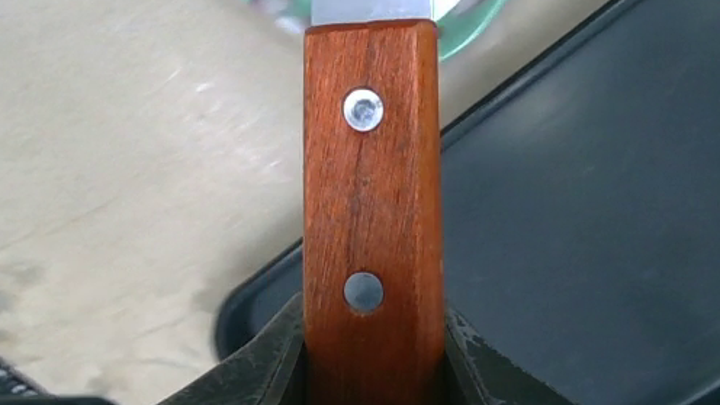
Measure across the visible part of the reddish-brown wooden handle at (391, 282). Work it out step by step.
Real size ≈ 2.2 cm
Opposite edges: (305, 283), (441, 282)
Size in the image = √((441 - 305)² + (283 - 282)²) = 136 px
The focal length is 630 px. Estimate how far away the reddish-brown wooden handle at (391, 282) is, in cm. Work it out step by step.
Distance from the camera = focal length · real size / size in the image = 630 · 2.2 / 136 = 10.2 cm
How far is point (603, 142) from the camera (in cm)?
28.2
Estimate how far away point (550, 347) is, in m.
0.330
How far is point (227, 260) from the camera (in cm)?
29.9
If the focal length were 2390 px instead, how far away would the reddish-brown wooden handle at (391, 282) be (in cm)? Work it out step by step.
Distance from the camera = focal length · real size / size in the image = 2390 · 2.2 / 136 = 38.7 cm
